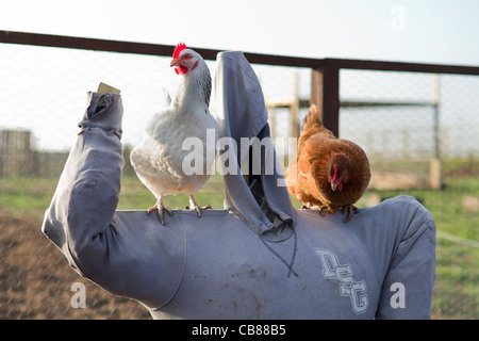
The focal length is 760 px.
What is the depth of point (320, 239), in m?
2.18
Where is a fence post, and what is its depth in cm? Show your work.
Position in the image: (327, 96)
Opposite edges: (323, 67), (335, 135)
Size in the image = sqrt((335 - 323)^2 + (135 - 67)^2) = 69 px
Real size: about 26.5 cm
Depth = focal length * real size / size in the image = 760 * 26.5 / 69 = 291.9 cm
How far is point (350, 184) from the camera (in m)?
2.41
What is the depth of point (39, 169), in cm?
374.4
